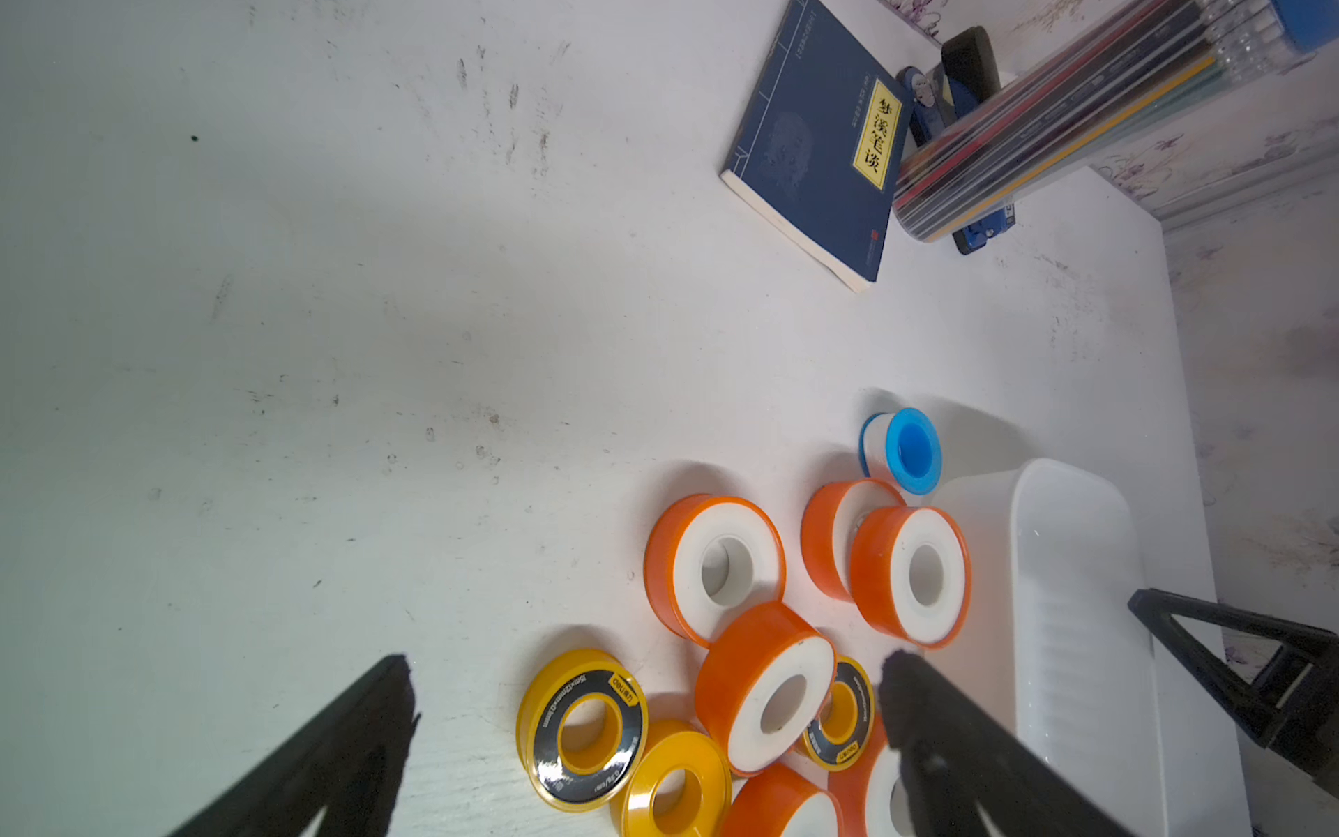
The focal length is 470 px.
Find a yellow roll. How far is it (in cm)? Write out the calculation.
Location: (574, 777)
Edge pixels: (532, 682), (628, 778)
Size in pixels = √((628 − 532)² + (778 − 682)²) = 136 px
True size ≈ 5.8 cm
Depth = focal length × true size ÷ size in pixels = 470 × 5.8 ÷ 136 = 20.0 cm
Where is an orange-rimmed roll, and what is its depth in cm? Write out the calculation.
Location: (694, 533)
Edge pixels: (650, 602), (770, 522)
Size in pixels = √((770 − 650)² + (602 − 522)²) = 144 px
True size ≈ 7.4 cm
Depth = focal length × true size ÷ size in pixels = 470 × 7.4 ÷ 144 = 24.2 cm
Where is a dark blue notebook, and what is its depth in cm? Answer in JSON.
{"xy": [816, 155], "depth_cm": 32.8}
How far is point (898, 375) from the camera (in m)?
0.347
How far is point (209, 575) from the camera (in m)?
0.167
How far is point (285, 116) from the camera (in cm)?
19.8
